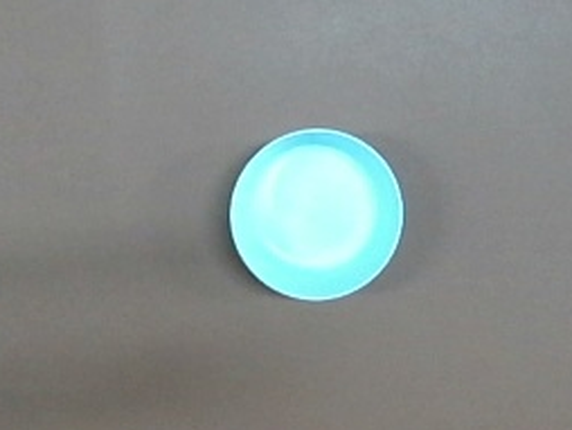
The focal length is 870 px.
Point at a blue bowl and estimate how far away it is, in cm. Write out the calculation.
Location: (314, 215)
Opposite edges: (228, 215), (404, 215)
Apparent size = 404 - 228 = 176 px
Actual size ≈ 12.4 cm
Distance from the camera = focal length * actual size / apparent size = 870 * 12.4 / 176 = 61.3 cm
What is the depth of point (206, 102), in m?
0.63
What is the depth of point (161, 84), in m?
0.63
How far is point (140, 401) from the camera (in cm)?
67.4
